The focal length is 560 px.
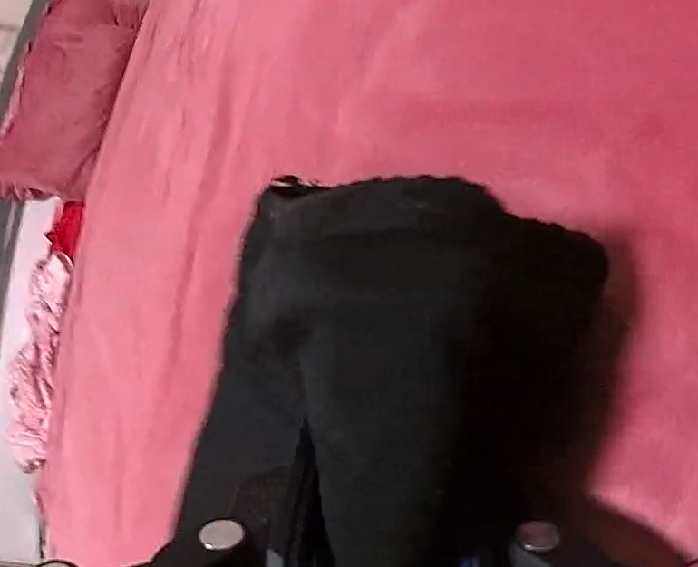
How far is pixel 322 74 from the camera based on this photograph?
0.915 feet

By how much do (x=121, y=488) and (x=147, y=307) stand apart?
18.9 centimetres

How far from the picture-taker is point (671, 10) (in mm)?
109

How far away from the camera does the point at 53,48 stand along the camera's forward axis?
1.44 metres

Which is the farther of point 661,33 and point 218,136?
point 218,136

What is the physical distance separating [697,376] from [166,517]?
0.37 metres

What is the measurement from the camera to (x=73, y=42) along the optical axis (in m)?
1.45

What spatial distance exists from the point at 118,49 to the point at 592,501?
5.804 ft

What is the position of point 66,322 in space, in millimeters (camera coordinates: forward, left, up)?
(1310, 735, -100)

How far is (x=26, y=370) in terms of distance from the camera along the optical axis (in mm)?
1413

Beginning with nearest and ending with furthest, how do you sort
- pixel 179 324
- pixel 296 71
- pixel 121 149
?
1. pixel 296 71
2. pixel 179 324
3. pixel 121 149

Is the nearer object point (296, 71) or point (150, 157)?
point (296, 71)

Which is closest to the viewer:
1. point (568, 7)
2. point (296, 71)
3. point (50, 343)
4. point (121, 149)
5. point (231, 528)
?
point (231, 528)

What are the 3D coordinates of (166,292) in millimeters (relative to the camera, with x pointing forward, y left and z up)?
(457, 156, -7)

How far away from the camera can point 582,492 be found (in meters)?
0.10

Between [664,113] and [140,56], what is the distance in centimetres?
135.1

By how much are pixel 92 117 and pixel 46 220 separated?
395 mm

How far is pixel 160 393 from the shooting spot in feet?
1.37

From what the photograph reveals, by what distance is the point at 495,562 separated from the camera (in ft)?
0.25

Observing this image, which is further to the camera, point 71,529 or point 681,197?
point 71,529

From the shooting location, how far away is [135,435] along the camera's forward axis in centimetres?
48.2

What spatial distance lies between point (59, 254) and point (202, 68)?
3.561 ft

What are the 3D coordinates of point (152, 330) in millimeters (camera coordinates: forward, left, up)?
(477, 177, -41)
